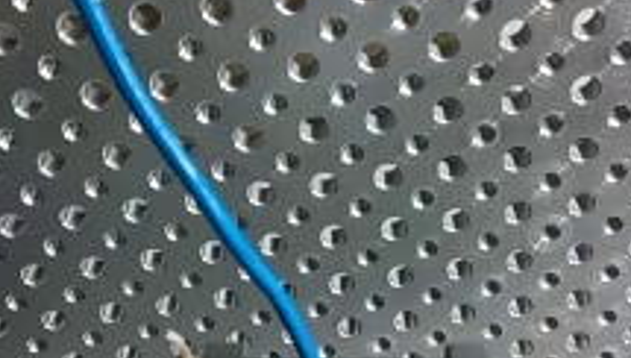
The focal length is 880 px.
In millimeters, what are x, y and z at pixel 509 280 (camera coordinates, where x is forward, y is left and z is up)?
(296, -66, -34)

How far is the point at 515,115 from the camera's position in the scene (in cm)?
26.4

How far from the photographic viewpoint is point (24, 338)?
1.011ft

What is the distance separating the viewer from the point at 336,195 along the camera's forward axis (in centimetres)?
27.8

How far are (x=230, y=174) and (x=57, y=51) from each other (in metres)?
0.061

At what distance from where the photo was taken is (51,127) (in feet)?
0.870

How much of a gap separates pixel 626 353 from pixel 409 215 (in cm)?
10.3

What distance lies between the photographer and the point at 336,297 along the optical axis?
0.300 metres

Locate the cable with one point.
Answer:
(180, 154)

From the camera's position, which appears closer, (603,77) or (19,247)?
(603,77)

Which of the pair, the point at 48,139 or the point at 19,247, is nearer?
the point at 48,139

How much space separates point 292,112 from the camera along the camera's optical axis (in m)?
0.263

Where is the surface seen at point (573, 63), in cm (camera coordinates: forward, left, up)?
(25.5, -7.4, 3.3)

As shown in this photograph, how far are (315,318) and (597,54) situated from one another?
12.6cm

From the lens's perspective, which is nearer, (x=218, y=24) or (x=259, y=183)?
(x=218, y=24)

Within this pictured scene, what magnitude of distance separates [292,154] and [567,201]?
89 millimetres

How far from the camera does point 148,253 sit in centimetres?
29.3

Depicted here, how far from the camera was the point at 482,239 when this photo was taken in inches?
11.45
